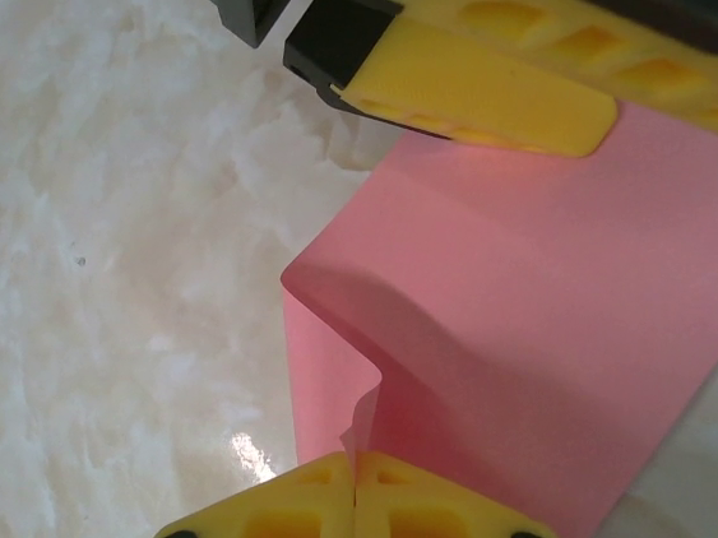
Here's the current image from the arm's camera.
Relative to the camera, the spot at pixel (596,315) sits at a depth of 11.4 cm.
The distance of the spot at pixel (645,204) from the spot at pixel (8,365) is about 22.4 cm.
The spot at pixel (351,200) appears at a camera distance of 14.9 cm.
The estimated depth of the spot at pixel (8,365) from the camera is 19.3 cm.
